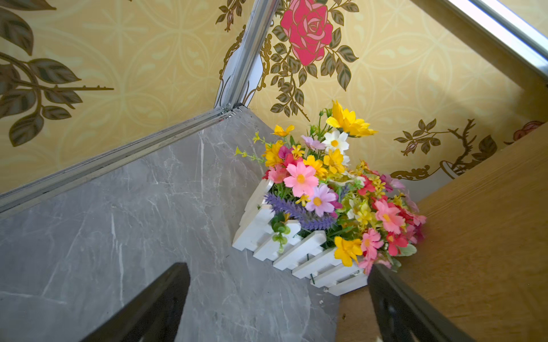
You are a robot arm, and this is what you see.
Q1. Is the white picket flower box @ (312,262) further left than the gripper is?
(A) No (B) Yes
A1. A

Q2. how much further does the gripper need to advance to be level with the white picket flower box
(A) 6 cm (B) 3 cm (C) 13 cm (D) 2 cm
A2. C

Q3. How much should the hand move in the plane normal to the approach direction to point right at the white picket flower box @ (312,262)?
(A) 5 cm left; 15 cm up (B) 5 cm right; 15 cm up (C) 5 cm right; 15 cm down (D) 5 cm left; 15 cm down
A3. C

